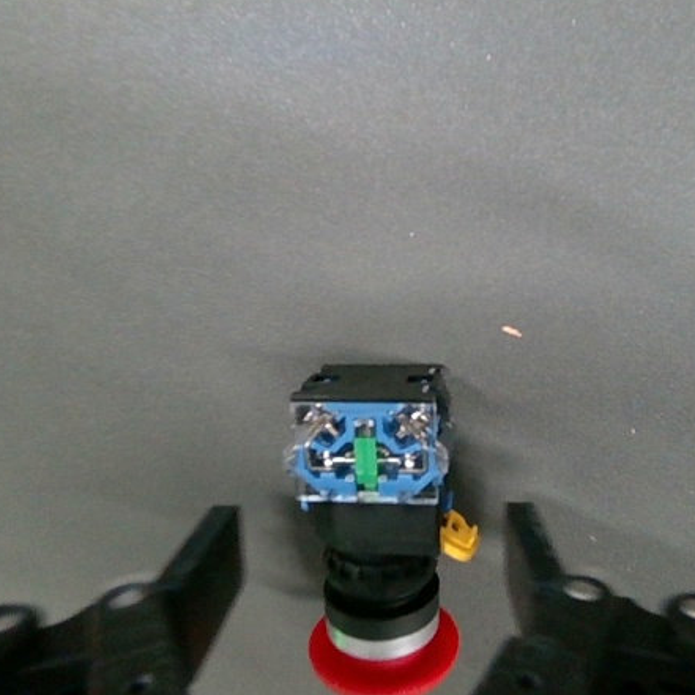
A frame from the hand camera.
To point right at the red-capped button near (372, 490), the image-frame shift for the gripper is up.
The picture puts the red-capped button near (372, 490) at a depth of 0.13 m.
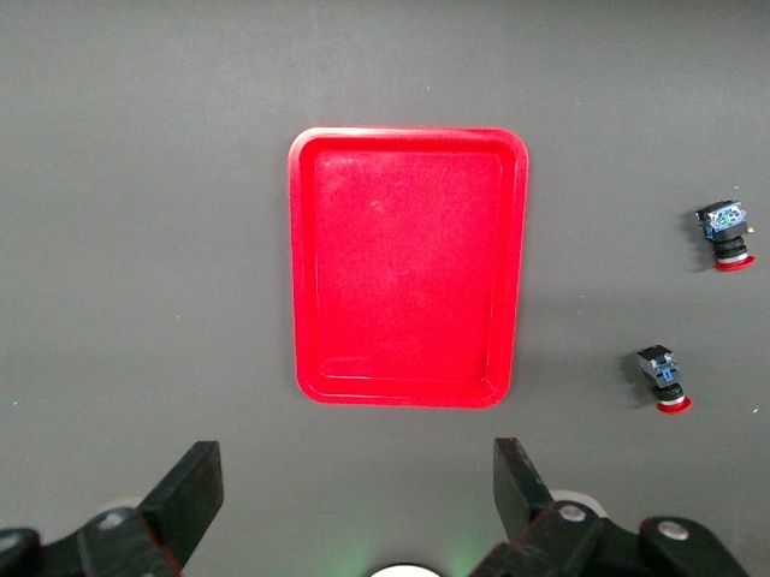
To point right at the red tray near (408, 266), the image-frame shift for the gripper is up.
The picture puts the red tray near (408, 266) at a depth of 0.57 m.
